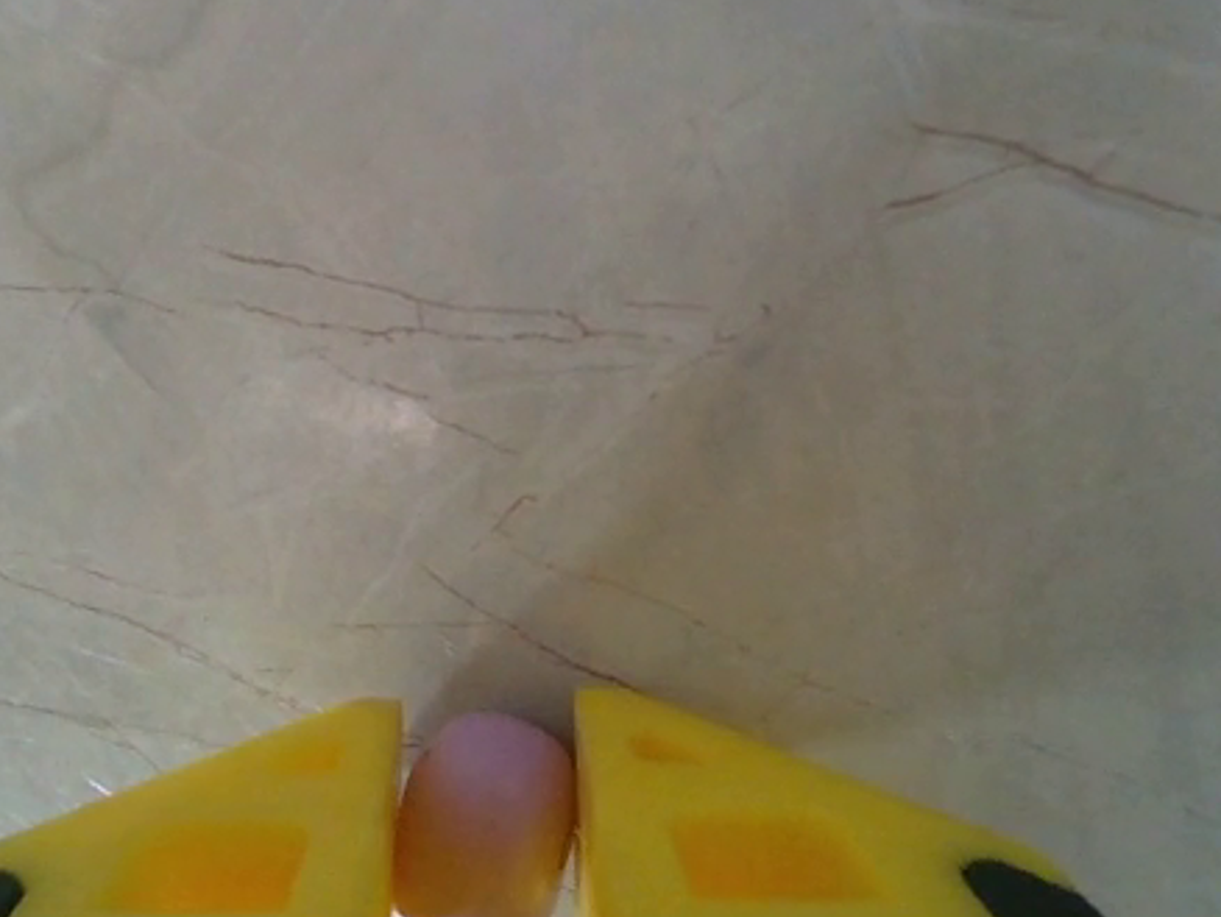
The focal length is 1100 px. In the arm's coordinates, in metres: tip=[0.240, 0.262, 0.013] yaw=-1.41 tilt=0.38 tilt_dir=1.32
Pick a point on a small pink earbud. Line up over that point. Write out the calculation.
Small pink earbud: at (486, 837)
Going straight down, the gripper lands at: (484, 751)
Gap right in the image: about 0.004 m
Gap up in the image: about 0.000 m
Image right, in the arm's axes = (cos(yaw), sin(yaw)) = (cos(-1.41), sin(-1.41)) = (0.160, -0.987)
Image up, in the arm's axes = (-sin(yaw), cos(yaw)) = (0.987, 0.160)
Move = gap right * image right + gap up * image up = 0.004 * (0.160, -0.987) + 0.000 * (0.987, 0.160) = (0.001, -0.004) m
New position = tip + move = (0.240, 0.262) + (0.001, -0.004) = (0.241, 0.258) m
Length of the move = sqrt(0.001^2 + (-0.004)^2) = 0.004 m
Lined up before the move (within 0.02 m)? 0.004 < 0.02, so yes
